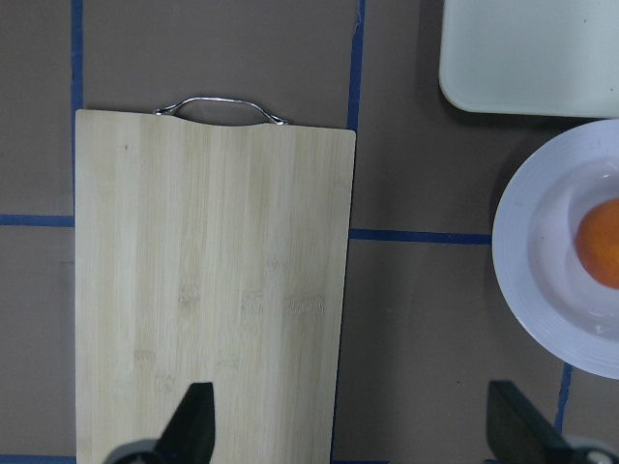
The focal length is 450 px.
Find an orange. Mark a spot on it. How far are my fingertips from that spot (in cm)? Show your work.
Where the fingertips would meet: at (346, 394), depth ≈ 16.0 cm
Orange: at (598, 229), depth ≈ 40.2 cm
Ahead = object depth - fingertip depth = 40.2 - 16.0 = 24.2 cm
Right of the fingertips ≈ 24.5 cm
Down from the fingertips ≈ -6.0 cm
Total distance = √(ahead² + right² + down²) = √(24.2² + 24.5² + (-6.0)²) = 35.0 cm
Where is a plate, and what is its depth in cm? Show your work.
Location: (568, 311)
Edge pixels: (555, 137), (555, 355)
Size in pixels = 355 - 137 = 218 px
True size ≈ 20.5 cm
Depth = focal length × true size / size in pixels = 450 × 20.5 / 218 = 42.3 cm
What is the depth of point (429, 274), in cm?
42.5
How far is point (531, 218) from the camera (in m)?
0.399
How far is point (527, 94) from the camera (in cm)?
40.5
